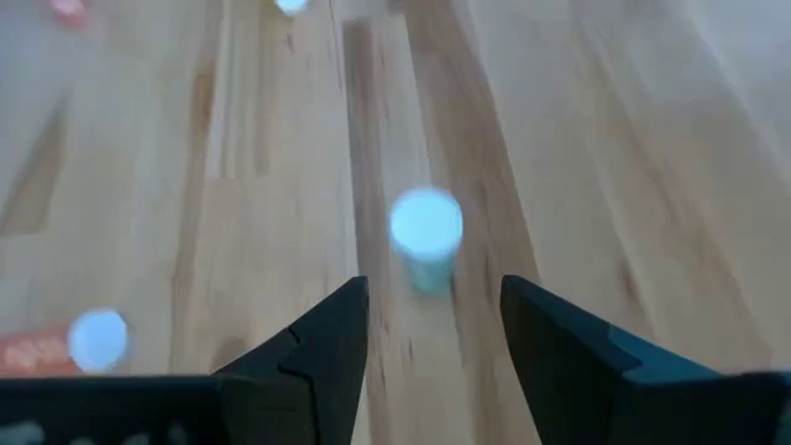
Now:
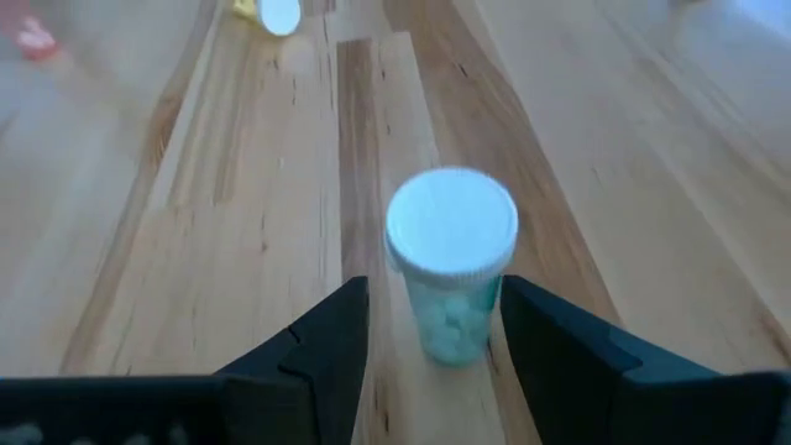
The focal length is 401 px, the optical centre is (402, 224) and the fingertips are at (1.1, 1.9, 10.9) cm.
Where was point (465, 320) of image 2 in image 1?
[435, 270]
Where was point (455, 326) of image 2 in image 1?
[430, 274]
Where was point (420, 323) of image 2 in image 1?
[409, 272]
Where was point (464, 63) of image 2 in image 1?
[450, 55]
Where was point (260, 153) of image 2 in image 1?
[287, 132]
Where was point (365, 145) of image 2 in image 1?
[369, 128]
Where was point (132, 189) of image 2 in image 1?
[190, 160]
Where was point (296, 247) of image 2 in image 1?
[322, 218]
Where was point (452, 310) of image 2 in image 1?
[429, 267]
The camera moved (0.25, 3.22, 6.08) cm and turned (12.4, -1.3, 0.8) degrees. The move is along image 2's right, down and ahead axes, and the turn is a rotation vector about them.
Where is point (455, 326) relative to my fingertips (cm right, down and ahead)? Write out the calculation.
Match in image 1: (430, 274)
Lens distortion: small
With the camera's turn undone = (430, 274) rotated by (-12.4, 1.3, -0.8) degrees = (442, 366)
Disparity in y = 366 - 326 = 40 px
Pixels from centre = 366 - 224 = 142 px
Depth = (focal length * move down - pixels from centre * move ahead) / disparity = (401 * 3.22 - 142 * 6.08) / 40 = (1291.22 - 863.36) / 40 = 427.86 / 40 = 10.7 cm
Right of the camera = (x - centre x) * depth / focal length = (455 - 402) * 10.7 / 401 = 1.4 cm
Down from the camera = (y - centre y) * depth / focal length = (326 - 224) * 10.7 / 401 = 2.7 cm
From the fingertips = (right, down, depth) - fingertips = (1.4, 2.7, 10.7) - (1.1, 1.9, 10.9) = (0.3, 0.8, -0.2) cm
Between the fingers? yes
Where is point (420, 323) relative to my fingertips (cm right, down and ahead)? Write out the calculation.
Match in image 1: (409, 272)
Lens distortion: small
With the camera's turn undone = (409, 272) rotated by (-12.4, 1.3, -0.8) degrees = (420, 364)
Disparity in y = 364 - 323 = 41 px
Pixels from centre = 364 - 224 = 140 px
Depth = (focal length * move down - pixels from centre * move ahead) / disparity = (401 * 3.22 - 140 * 6.08) / 41 = (1291.22 - 851.2) / 41 = 440.02 / 41 = 10.7 cm
Right of the camera = (x - centre x) * depth / focal length = (420 - 402) * 10.7 / 401 = 0.5 cm
Down from the camera = (y - centre y) * depth / focal length = (323 - 224) * 10.7 / 401 = 2.6 cm
From the fingertips = (right, down, depth) - fingertips = (0.5, 2.6, 10.7) - (1.1, 1.9, 10.9) = (-0.6, 0.7, -0.2) cm
Between the fingers? yes
